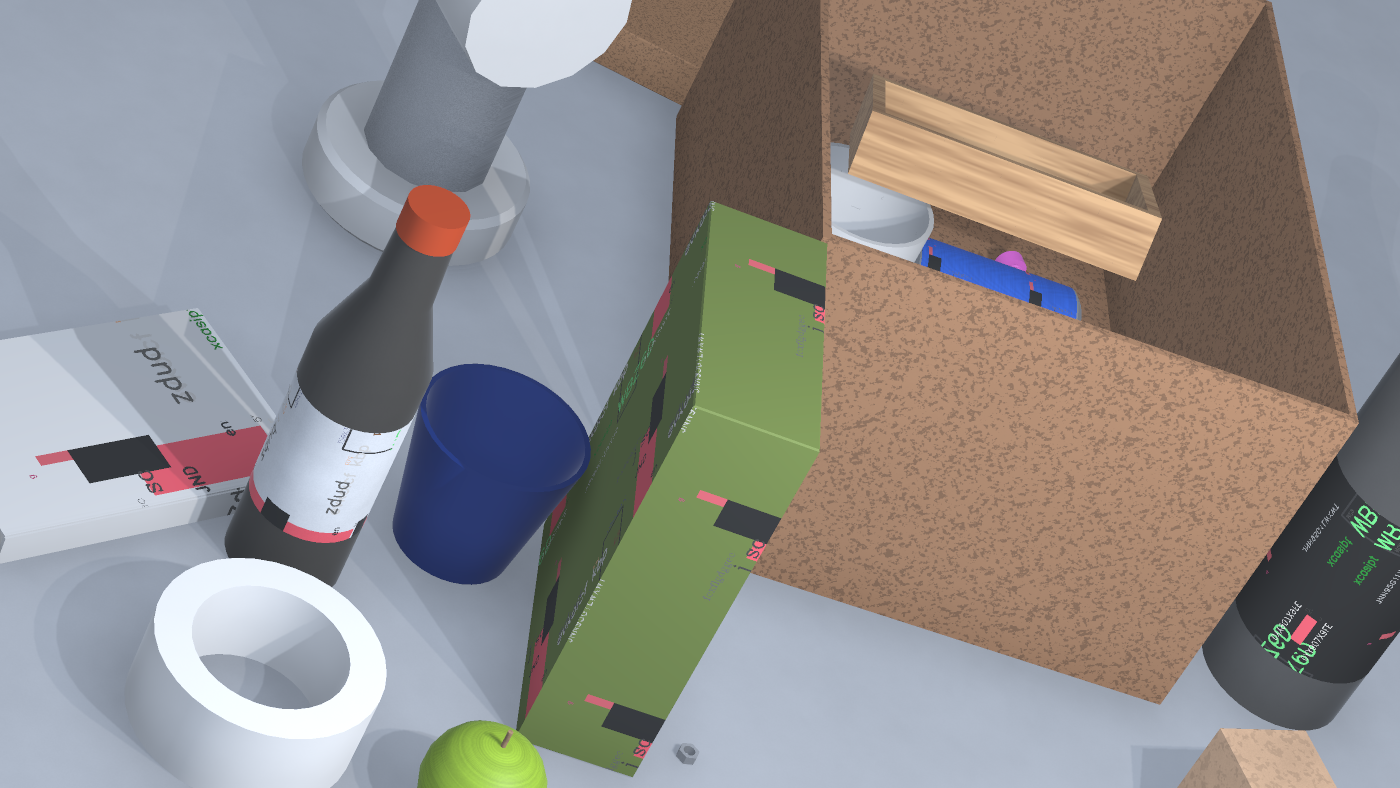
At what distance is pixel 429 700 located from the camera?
5.298 ft

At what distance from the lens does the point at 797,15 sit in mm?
1847

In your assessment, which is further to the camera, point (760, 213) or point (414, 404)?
point (760, 213)

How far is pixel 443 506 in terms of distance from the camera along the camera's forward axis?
64.81 inches

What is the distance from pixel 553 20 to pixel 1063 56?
399 millimetres

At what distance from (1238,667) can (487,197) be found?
497 mm

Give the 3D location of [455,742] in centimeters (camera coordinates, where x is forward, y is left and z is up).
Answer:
(153.1, 11.2, -16.0)

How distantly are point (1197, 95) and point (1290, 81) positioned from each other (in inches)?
15.82

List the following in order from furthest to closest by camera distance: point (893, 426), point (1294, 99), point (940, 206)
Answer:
point (1294, 99) > point (940, 206) > point (893, 426)

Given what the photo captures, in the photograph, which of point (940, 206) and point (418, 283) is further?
point (940, 206)

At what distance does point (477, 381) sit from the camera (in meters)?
1.689

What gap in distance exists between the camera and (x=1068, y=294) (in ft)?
6.431

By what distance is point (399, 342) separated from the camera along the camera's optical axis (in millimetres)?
1539

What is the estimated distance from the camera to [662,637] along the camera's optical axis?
5.155ft

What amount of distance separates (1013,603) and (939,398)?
0.489 ft

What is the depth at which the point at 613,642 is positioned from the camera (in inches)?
62.01

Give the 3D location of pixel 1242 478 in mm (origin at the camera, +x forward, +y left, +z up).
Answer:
(1732, -282, -44)
